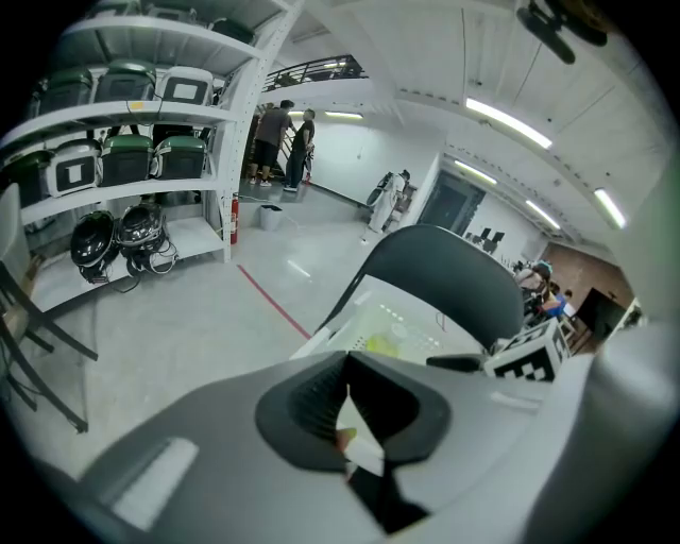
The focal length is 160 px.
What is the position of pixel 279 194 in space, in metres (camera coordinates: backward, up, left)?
(-2.246, 1.204, 1.018)

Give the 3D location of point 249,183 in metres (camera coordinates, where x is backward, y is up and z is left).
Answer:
(-2.377, 1.582, 1.708)

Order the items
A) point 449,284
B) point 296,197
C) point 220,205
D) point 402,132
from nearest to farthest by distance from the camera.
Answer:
point 449,284, point 220,205, point 296,197, point 402,132

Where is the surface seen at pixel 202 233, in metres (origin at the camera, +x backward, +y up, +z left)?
(-0.979, 0.303, 1.106)

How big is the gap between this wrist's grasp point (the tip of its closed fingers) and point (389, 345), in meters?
0.160

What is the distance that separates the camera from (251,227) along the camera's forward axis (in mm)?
1674

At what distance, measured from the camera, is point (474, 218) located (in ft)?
15.043

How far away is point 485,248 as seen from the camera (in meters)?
2.804

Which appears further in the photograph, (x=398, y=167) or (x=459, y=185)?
(x=459, y=185)

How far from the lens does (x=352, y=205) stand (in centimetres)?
381.8

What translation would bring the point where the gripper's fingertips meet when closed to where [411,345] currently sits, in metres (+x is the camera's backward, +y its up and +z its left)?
(-0.212, -0.109, -0.138)

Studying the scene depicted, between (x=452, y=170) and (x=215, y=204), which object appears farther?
(x=452, y=170)

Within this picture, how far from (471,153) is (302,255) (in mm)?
4866

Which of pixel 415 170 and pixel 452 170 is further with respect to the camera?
pixel 452 170

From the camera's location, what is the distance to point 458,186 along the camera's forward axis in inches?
181.96

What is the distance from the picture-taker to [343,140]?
150.70 inches

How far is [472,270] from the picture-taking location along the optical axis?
0.321 m

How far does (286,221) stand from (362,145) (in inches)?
133.98

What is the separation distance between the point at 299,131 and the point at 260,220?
6.707ft

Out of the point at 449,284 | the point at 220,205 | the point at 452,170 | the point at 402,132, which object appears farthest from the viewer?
the point at 452,170

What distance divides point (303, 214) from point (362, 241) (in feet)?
3.381

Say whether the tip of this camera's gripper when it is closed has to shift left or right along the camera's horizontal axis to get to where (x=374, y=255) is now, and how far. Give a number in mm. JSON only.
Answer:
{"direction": "right", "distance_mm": 63}

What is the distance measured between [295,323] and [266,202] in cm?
154.5

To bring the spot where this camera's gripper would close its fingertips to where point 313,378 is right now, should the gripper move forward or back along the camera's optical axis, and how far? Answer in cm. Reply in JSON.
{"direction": "back", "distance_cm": 3.7}

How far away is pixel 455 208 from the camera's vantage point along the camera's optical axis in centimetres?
493.4

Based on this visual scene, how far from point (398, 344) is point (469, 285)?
0.770ft

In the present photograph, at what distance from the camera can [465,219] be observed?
15.940ft
